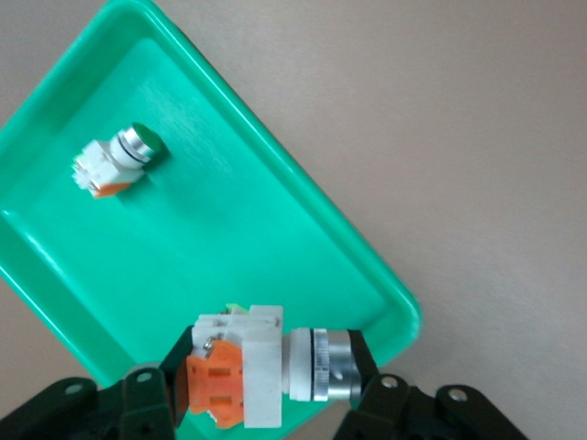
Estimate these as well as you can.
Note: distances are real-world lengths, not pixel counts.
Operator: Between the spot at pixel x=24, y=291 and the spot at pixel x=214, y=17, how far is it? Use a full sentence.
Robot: A string stretched from the spot at pixel x=214, y=17 to the spot at pixel x=24, y=291 would measure 273 mm.
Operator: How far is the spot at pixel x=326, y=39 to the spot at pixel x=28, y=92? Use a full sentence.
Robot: The distance separating the spot at pixel x=326, y=39 and the spot at pixel x=28, y=92 is roughly 249 mm.
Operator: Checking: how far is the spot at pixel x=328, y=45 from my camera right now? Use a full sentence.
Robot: The camera is separated from the spot at pixel x=328, y=45 by 259 mm.
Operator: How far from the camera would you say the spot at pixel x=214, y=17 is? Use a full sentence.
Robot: Looking through the camera, the spot at pixel x=214, y=17 is about 265 mm away.
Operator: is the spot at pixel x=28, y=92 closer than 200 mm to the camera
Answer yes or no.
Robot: No
